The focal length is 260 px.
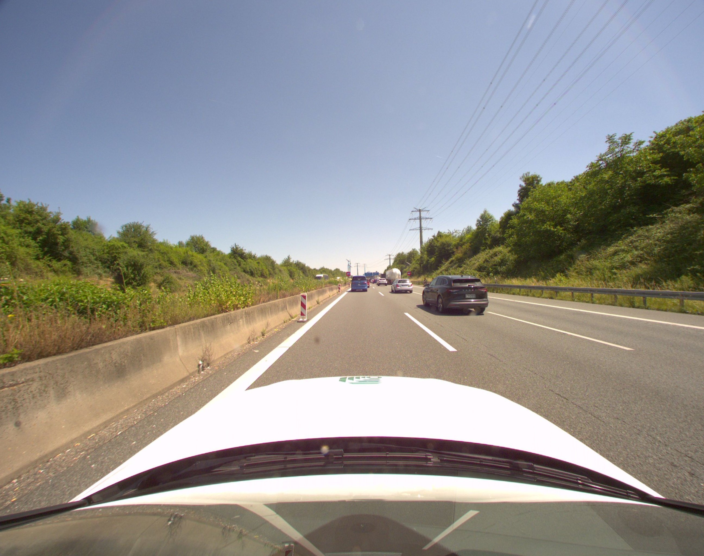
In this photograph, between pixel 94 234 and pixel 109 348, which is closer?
pixel 109 348

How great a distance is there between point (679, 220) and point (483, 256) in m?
21.7

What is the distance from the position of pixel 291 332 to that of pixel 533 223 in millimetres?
28427

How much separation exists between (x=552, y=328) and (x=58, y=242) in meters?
37.0

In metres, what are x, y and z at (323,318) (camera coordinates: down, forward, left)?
(1.59, 10.13, 1.27)

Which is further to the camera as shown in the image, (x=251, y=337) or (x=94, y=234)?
(x=94, y=234)

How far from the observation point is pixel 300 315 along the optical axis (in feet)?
32.0

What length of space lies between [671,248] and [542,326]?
14.4 meters

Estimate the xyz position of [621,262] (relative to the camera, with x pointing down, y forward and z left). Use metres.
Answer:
(-0.85, 16.51, -16.55)

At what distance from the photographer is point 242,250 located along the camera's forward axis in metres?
63.1

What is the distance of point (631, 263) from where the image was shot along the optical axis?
16167mm

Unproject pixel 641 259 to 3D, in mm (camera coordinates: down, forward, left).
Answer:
(-1017, 15830, -17127)

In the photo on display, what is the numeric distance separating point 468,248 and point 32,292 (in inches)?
2101

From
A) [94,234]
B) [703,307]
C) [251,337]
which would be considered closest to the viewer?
[251,337]

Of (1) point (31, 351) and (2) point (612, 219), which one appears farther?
(2) point (612, 219)

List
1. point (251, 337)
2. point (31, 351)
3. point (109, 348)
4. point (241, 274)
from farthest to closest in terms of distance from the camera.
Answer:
point (241, 274)
point (251, 337)
point (109, 348)
point (31, 351)

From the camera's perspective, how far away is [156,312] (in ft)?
13.7

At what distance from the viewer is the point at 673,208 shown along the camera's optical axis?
57.8 ft

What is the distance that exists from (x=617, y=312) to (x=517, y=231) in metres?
19.2

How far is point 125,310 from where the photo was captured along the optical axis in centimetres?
383

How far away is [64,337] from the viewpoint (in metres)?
2.72

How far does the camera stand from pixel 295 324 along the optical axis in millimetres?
8983

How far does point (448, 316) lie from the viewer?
1003cm
